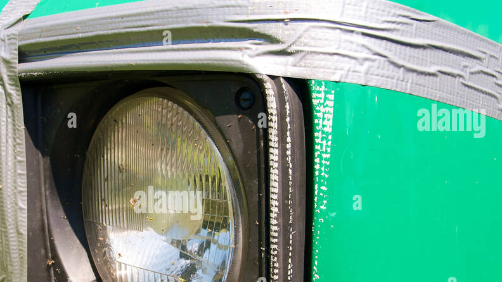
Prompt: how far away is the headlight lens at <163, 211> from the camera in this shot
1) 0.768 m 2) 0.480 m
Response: 2

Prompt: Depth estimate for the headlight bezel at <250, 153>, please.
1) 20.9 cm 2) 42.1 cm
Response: 2

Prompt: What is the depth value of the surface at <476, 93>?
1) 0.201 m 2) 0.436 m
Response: 2

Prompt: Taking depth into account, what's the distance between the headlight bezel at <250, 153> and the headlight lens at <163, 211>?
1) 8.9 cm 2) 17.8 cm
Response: 1

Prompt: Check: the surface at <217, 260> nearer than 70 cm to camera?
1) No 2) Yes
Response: 2

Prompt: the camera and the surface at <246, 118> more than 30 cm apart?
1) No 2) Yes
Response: 2

